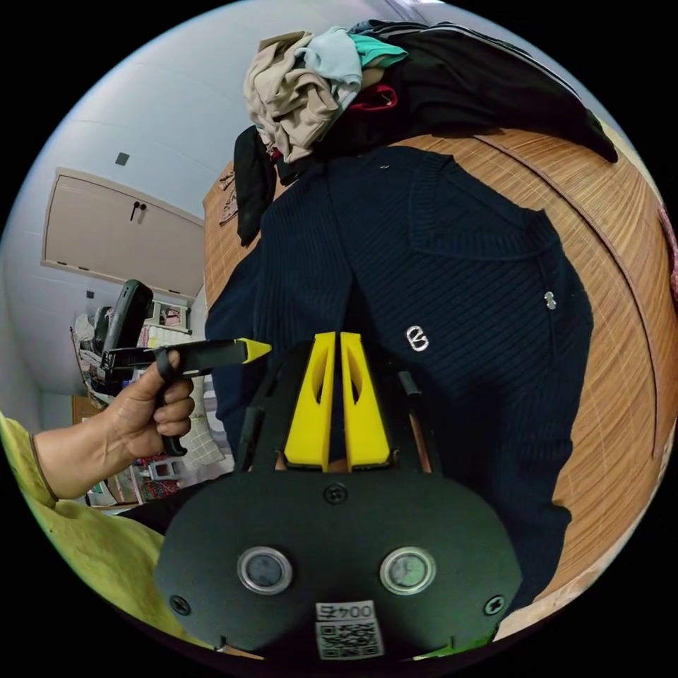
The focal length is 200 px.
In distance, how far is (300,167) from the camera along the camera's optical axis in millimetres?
434

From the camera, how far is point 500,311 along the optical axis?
19.6cm

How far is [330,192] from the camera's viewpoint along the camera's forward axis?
372 mm

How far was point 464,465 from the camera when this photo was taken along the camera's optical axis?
20.2 cm

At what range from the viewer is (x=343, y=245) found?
1.089 ft

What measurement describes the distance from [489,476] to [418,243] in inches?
13.78

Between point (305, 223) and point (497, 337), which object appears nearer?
point (497, 337)

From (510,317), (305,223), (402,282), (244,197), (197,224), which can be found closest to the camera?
(510,317)

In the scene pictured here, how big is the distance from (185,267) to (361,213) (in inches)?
107.84

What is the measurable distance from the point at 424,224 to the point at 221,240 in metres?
0.746

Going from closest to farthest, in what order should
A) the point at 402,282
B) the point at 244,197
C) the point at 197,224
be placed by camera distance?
the point at 402,282 < the point at 244,197 < the point at 197,224

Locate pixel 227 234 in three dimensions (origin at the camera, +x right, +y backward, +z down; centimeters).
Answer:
(-41.8, -62.8, -42.1)

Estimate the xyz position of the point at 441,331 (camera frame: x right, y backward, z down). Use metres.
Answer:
(0.140, -0.237, -0.015)

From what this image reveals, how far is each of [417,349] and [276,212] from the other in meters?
0.431

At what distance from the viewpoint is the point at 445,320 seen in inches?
9.28

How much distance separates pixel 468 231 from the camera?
0.224 metres

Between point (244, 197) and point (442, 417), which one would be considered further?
point (244, 197)

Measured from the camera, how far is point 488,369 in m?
0.199

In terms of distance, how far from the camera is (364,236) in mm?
317

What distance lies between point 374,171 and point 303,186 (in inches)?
6.85

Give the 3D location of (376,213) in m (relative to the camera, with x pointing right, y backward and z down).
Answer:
(0.076, -0.312, -0.236)

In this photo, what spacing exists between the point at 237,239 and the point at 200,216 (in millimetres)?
1920
